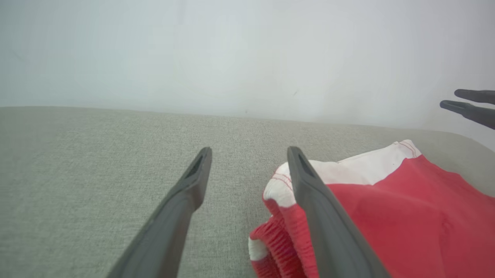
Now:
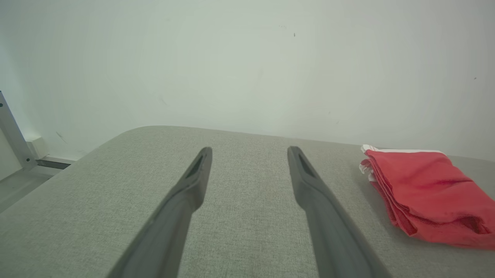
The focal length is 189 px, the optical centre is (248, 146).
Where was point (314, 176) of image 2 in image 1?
on the gripper
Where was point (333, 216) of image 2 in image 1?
on the gripper
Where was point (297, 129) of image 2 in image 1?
[245, 101]
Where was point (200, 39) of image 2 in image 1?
out of view
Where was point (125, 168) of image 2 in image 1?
out of view
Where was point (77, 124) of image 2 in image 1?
out of view
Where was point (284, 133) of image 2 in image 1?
[228, 106]
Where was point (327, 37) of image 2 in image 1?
out of view
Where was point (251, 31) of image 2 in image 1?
out of view
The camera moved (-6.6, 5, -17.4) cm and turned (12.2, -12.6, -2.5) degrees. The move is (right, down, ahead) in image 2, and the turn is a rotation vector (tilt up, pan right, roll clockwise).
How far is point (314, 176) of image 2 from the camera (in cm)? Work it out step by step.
Match in image 1: it moves with the camera, so can't triangulate
Depth by eye ≈ 8.3 cm
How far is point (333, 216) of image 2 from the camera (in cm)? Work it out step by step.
Match in image 1: it moves with the camera, so can't triangulate
Depth by eye ≈ 6.5 cm
